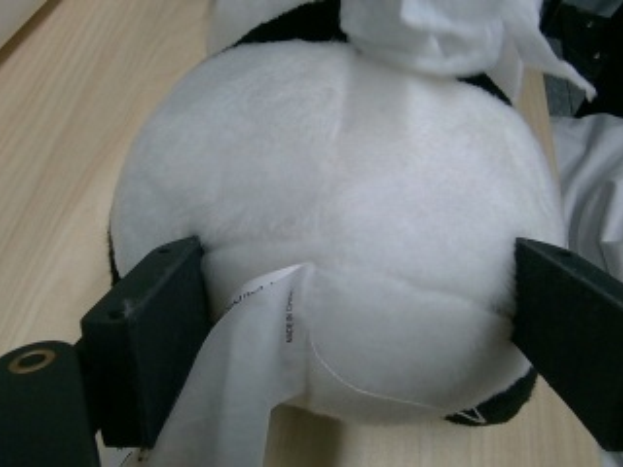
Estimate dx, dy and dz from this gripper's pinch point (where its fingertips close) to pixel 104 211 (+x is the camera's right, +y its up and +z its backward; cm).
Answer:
(-11.8, 1.9, -10.5)

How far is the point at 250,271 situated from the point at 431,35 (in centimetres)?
6.7

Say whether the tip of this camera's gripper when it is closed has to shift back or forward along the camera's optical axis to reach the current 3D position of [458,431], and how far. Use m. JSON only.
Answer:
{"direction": "forward", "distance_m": 0.072}

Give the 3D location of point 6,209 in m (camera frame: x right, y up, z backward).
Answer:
(-0.153, 0.012, -0.213)

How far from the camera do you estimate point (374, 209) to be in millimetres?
87

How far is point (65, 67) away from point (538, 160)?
265mm

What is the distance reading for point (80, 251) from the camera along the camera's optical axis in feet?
0.68

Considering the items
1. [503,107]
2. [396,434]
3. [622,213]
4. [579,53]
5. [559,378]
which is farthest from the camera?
[579,53]

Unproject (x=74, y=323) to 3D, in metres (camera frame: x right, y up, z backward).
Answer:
(-0.107, -0.041, -0.193)

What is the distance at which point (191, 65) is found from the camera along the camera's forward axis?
0.867ft

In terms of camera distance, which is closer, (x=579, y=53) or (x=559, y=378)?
(x=559, y=378)

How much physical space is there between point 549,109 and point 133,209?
1271mm

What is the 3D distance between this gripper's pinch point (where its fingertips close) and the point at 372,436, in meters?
0.11

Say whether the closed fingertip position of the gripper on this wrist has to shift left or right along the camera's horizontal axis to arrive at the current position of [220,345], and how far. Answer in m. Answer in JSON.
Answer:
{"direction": "left", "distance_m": 0.029}

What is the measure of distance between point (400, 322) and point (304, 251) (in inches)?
0.94

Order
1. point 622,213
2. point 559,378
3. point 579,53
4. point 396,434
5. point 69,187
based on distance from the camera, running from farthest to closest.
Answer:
point 579,53 → point 622,213 → point 69,187 → point 396,434 → point 559,378

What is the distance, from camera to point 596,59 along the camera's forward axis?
3.978ft

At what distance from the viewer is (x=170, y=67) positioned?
261mm

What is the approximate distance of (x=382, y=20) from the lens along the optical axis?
0.10 metres

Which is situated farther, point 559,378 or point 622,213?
point 622,213

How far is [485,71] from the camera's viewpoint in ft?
0.34

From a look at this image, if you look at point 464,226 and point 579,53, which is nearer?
point 464,226

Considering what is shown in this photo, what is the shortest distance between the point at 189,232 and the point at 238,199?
14 millimetres

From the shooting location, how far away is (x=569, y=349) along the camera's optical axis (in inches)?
3.05

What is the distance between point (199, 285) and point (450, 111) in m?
0.07

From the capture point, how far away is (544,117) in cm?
27.2

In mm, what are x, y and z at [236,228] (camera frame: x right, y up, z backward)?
(-16, 1, -91)
